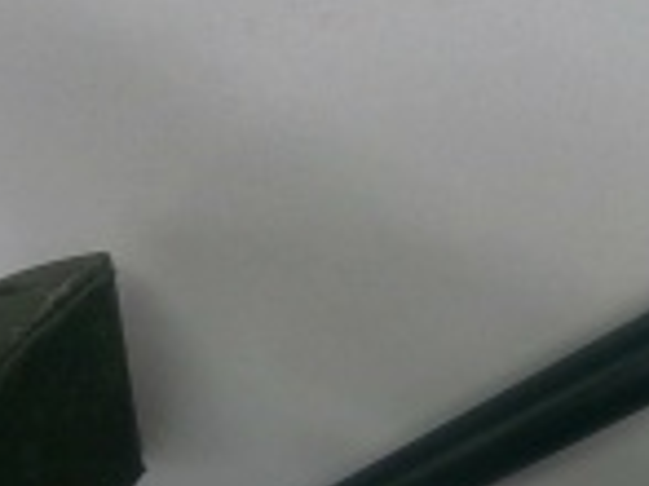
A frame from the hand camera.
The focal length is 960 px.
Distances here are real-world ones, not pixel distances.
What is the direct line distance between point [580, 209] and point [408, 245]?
I'd say 1.7 cm.
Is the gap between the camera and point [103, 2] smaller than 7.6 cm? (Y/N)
N
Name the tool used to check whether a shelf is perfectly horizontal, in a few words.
A spirit level
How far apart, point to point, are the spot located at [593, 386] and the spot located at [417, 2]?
Estimated: 4.1 cm.
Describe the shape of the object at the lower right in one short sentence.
It is long, straight and narrow, like a bar or rod.
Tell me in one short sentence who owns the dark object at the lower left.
The photo can't show who owns it.
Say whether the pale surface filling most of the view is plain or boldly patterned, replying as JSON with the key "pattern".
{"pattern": "plain"}
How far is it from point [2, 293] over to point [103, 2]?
Roughly 3.2 cm.
